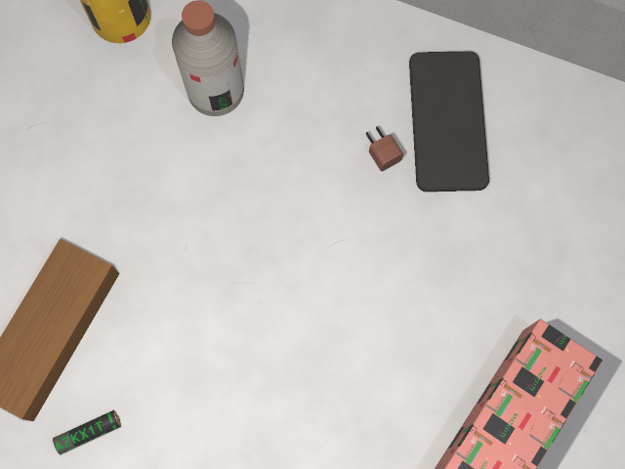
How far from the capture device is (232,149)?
991 mm

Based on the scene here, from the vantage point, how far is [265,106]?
1.004 meters

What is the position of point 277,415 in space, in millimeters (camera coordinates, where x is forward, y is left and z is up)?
(919, 35, -183)

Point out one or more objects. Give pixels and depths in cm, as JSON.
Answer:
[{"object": "bottle", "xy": [208, 60], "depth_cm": 87.8}, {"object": "charger", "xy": [385, 150], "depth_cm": 96.3}]

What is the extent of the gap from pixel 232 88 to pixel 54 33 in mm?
231

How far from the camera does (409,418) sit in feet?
3.014

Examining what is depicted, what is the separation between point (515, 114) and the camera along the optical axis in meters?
1.003

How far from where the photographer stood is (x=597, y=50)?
188.6 centimetres

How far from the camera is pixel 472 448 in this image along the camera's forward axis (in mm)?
839

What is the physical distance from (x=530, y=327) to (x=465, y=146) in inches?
8.40

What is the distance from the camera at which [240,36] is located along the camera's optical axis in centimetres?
102.5

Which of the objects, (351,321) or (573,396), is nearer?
(573,396)

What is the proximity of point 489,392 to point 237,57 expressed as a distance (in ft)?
1.361

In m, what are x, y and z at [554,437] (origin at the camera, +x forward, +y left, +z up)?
(0.842, -0.224, -0.187)

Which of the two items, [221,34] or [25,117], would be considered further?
[25,117]

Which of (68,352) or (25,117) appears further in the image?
(25,117)

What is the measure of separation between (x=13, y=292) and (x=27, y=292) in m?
0.048

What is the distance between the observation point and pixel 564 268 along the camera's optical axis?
95.9cm
